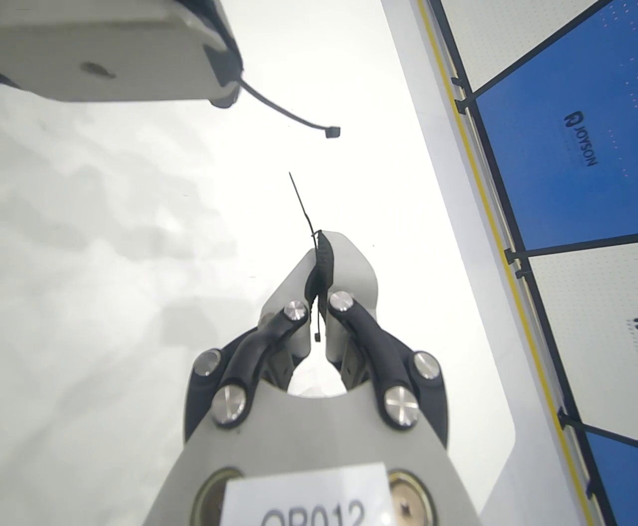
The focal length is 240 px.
Between pixel <578, 305> and pixel <247, 55>, the nearer to the camera turns out to be pixel <247, 55>.
The scene depth at pixel <532, 385> is one hundred seventy-six centimetres.
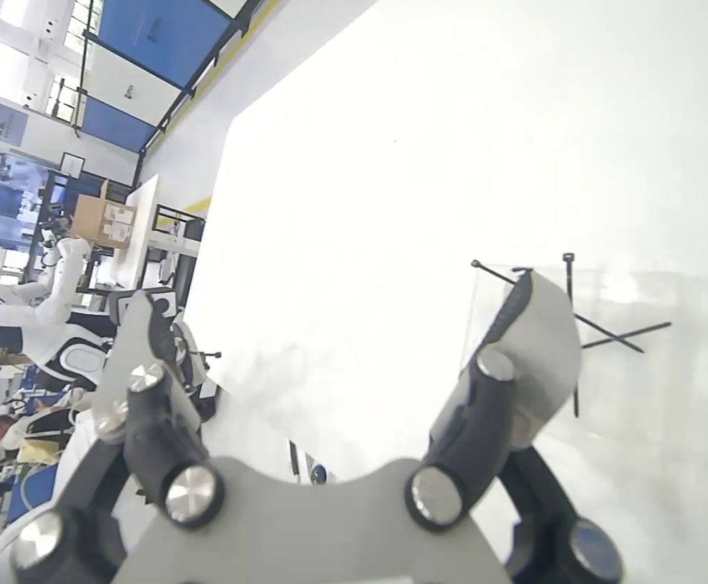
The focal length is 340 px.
Between pixel <246, 371> and pixel <615, 433>, the nearer to the camera turns out to be pixel <615, 433>.
The scene depth at pixel <178, 157> is three hundred fifty-four centimetres.
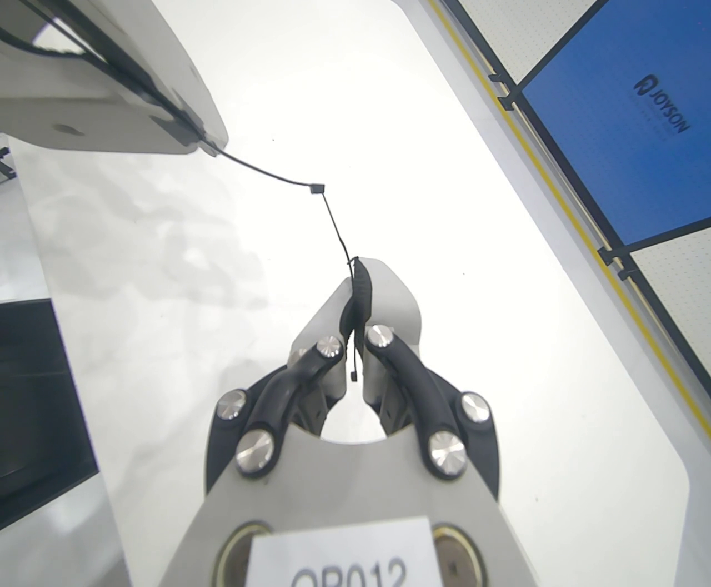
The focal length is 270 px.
Between pixel <481, 23> and pixel <556, 478>, the nearer to the camera turns out to be pixel <556, 478>.
The scene depth at pixel <394, 71> is forty-three centimetres.
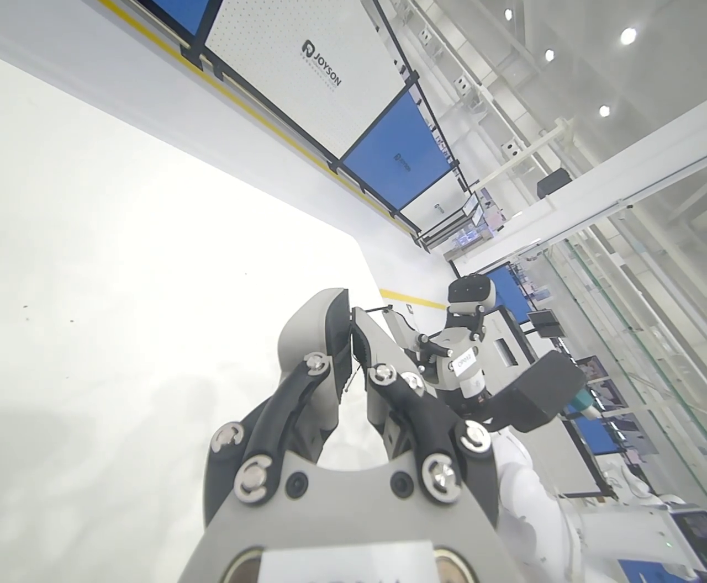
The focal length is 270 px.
Between pixel <289, 233> and pixel <630, 104>, the nearer to the camera turns out to be pixel <289, 233>.
The scene depth at pixel <480, 244> is four hundred twenty-five centimetres.
